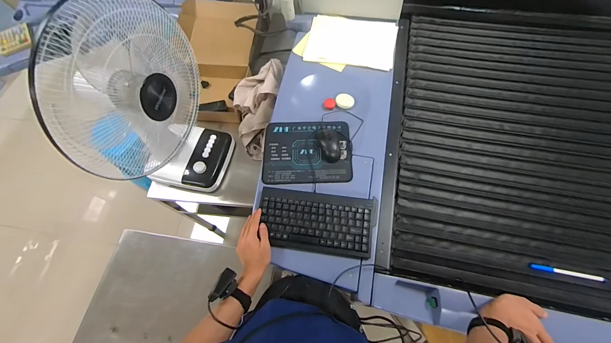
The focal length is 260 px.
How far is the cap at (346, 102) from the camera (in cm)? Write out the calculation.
Edge pixels: (335, 100), (355, 100)
Real span across the view ≈ 6.6 cm
Apparent span = 355 - 335 = 20 px
Depth = focal length · real span / apparent span = 260 · 6.6 / 20 = 85.8 cm
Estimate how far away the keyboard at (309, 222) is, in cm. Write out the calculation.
Edge pixels: (261, 217), (370, 231)
Real span across the view ≈ 28.2 cm
Apparent span = √((370 - 261)² + (231 - 217)²) = 110 px
Depth = focal length · real span / apparent span = 260 · 28.2 / 110 = 66.7 cm
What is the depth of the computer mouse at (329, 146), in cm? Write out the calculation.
Edge pixels: (325, 128), (333, 163)
Real span across the view ≈ 10.3 cm
Apparent span = √((333 - 325)² + (163 - 128)²) = 36 px
Depth = focal length · real span / apparent span = 260 · 10.3 / 36 = 74.4 cm
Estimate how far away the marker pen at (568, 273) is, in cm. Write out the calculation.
Edge pixels: (528, 265), (607, 281)
Real span across the view ≈ 19.4 cm
Apparent span = √((607 - 528)² + (281 - 265)²) = 81 px
Depth = focal length · real span / apparent span = 260 · 19.4 / 81 = 62.3 cm
